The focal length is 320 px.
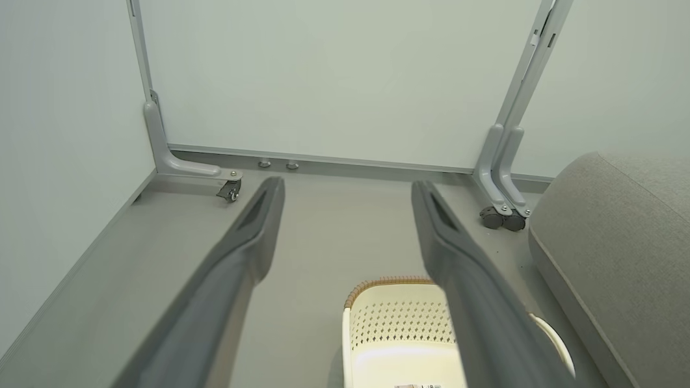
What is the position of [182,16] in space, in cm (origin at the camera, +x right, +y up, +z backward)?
(-37.9, 41.4, -69.5)

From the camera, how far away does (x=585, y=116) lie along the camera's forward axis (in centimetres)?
91.8

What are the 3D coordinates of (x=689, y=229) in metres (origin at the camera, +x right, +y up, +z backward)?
(0.485, -0.050, -0.436)

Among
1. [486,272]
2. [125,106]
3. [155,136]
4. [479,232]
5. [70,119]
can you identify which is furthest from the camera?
[479,232]

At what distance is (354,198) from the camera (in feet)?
3.052

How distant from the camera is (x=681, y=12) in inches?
29.69

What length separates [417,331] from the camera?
0.583m

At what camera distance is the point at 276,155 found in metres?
0.930

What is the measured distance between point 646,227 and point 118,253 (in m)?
0.967

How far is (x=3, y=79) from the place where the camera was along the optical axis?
34.7cm

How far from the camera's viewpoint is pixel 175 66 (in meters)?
0.761

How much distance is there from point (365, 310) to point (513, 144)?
2.332 ft

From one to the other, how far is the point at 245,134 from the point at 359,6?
45.0 cm

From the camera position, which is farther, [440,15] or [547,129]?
[547,129]

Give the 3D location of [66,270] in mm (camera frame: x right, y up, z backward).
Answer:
(-454, -125, -502)

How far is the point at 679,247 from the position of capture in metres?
0.434

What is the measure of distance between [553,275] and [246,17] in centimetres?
87.6

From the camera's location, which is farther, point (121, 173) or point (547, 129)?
point (547, 129)

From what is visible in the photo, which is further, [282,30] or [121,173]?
[282,30]

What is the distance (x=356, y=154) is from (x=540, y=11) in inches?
23.25

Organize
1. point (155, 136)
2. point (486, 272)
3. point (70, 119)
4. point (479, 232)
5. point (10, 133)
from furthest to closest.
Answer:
point (479, 232) > point (155, 136) > point (70, 119) > point (10, 133) > point (486, 272)

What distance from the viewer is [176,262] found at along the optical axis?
67.2 cm

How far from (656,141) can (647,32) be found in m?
0.384
